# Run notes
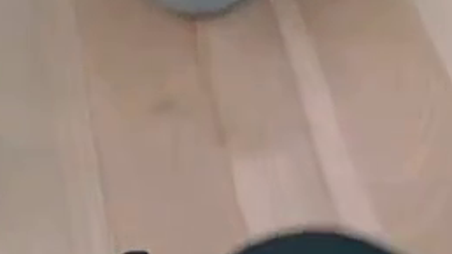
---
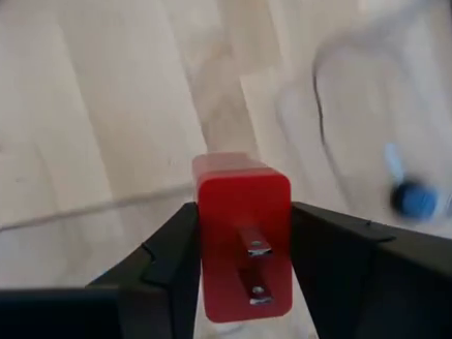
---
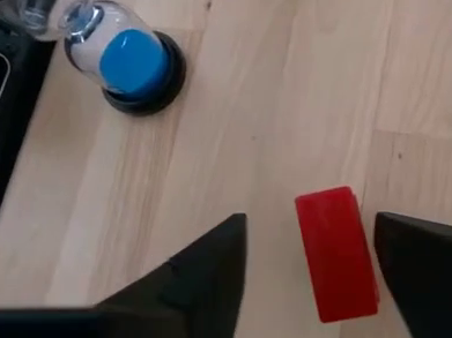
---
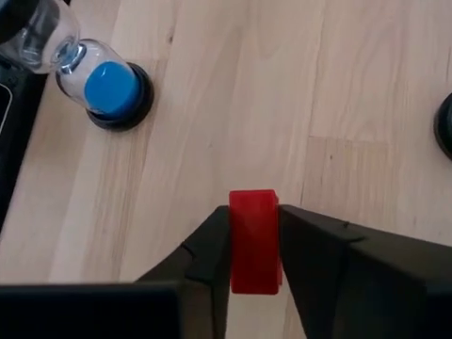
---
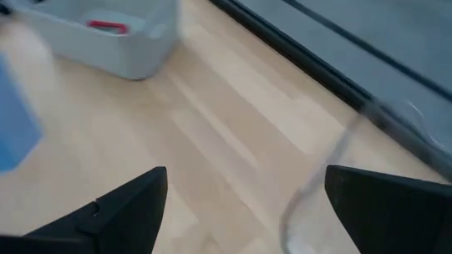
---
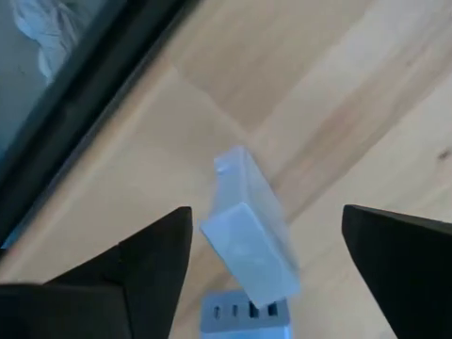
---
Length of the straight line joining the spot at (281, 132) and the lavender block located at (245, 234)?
6.6 cm
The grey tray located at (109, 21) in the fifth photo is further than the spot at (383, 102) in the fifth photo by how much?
10.5 cm
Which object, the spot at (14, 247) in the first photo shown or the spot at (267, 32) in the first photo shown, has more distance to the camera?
The spot at (267, 32) in the first photo shown
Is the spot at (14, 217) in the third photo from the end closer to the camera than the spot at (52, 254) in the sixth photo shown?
No
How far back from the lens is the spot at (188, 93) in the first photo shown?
23.3 cm
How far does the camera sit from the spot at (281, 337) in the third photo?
15.6 cm
